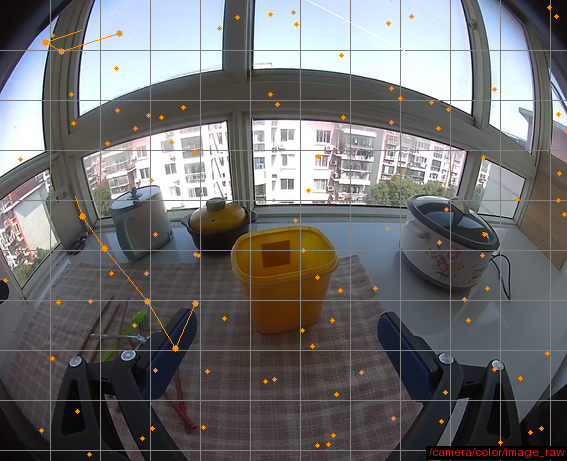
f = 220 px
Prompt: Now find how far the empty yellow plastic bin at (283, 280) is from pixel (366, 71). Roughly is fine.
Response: Roughly 66 centimetres.

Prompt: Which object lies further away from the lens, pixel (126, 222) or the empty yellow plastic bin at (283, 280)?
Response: That would be pixel (126, 222).

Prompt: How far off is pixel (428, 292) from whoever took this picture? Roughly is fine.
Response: Estimated at 42 centimetres.

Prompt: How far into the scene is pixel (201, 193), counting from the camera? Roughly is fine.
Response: Approximately 68 centimetres.

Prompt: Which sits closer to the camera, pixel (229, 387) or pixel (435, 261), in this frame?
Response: Pretty sure it's pixel (229, 387).

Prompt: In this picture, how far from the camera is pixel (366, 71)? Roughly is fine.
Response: The depth is 47 centimetres.

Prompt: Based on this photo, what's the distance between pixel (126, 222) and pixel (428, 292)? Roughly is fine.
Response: 74 centimetres or so.

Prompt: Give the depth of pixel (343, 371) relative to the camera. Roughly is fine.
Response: I'd estimate 29 centimetres.

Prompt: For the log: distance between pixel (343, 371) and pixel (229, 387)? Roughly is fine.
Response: It comes to 17 centimetres.

